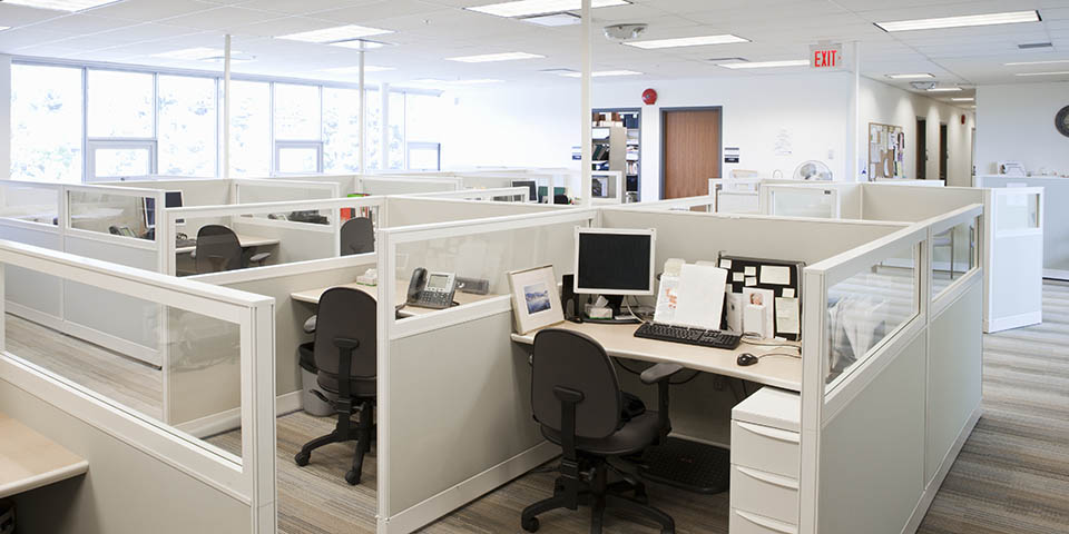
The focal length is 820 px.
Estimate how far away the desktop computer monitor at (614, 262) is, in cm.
344.1
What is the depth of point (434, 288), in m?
3.176
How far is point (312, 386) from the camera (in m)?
4.164
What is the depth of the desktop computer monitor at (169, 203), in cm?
502.7
